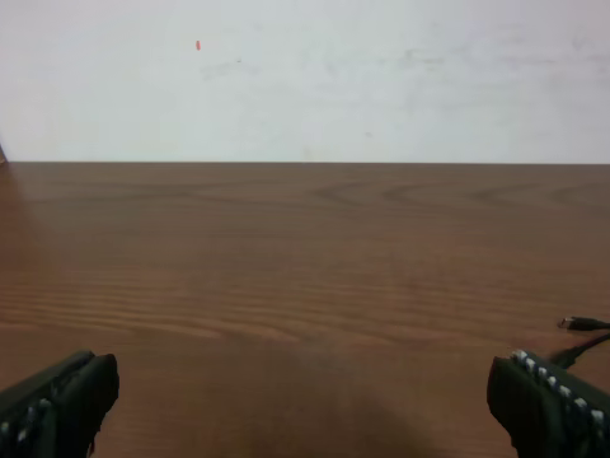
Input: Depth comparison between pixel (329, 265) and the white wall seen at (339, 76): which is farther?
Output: the white wall seen at (339, 76)
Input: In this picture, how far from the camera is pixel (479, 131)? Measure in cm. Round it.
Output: approx. 57 centimetres
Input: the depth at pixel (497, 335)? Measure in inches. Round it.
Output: approx. 12 inches
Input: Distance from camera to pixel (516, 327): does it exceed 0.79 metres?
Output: no
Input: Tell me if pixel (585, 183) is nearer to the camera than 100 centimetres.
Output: yes
